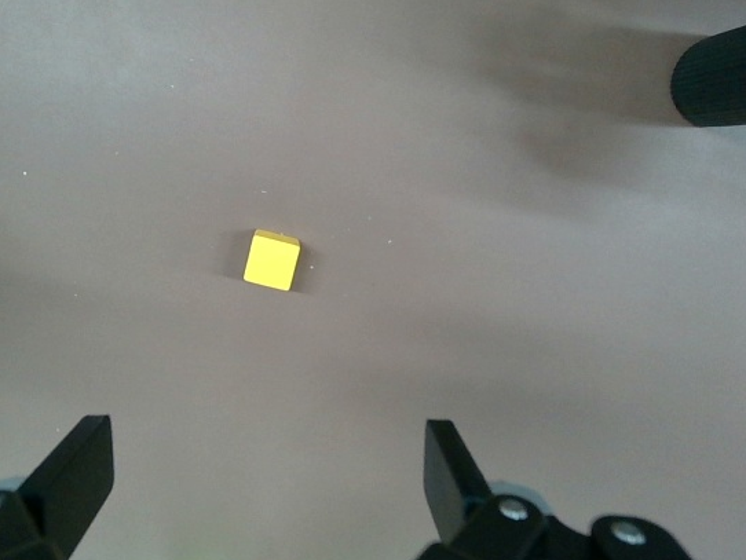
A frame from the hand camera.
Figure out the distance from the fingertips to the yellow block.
15.5 inches

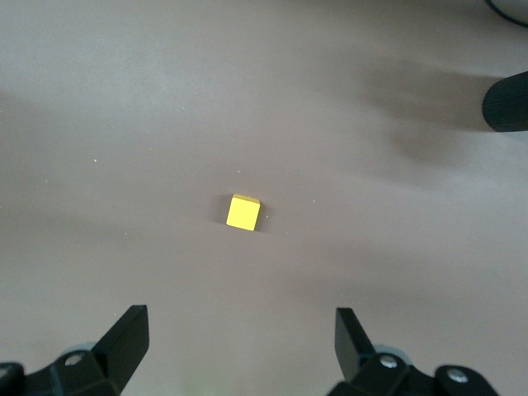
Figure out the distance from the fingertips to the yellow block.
15.5 inches

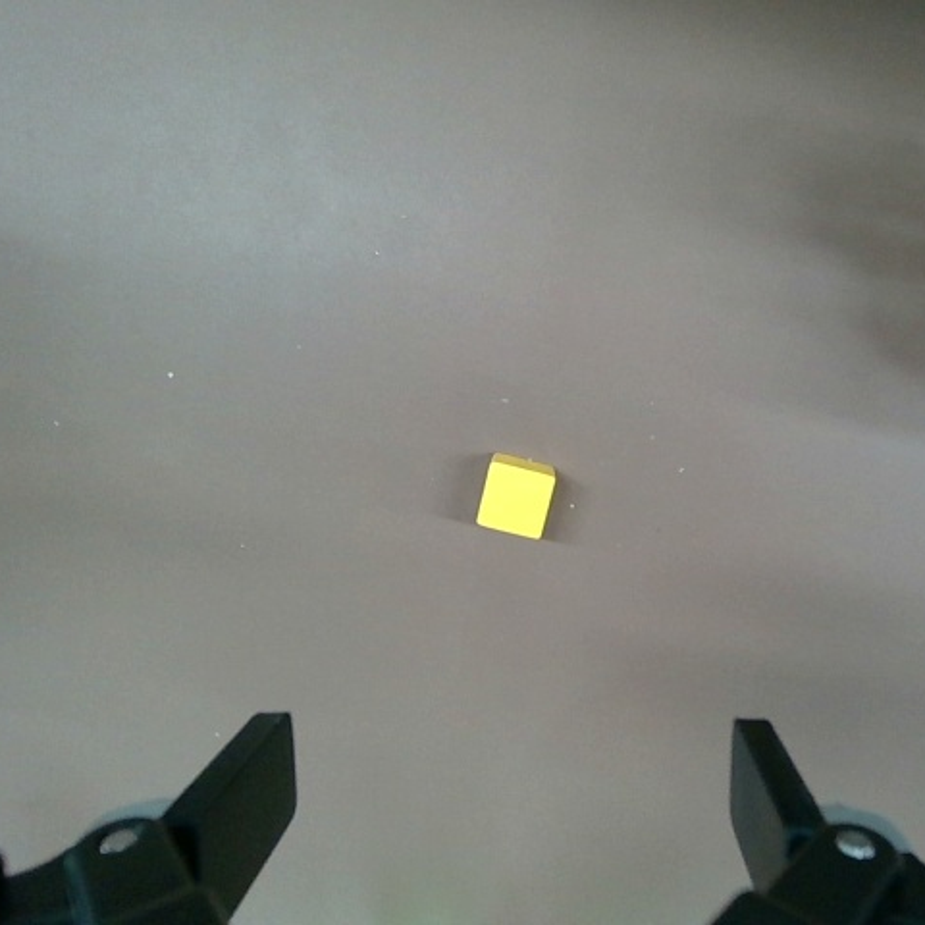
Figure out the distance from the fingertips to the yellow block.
15.5 inches

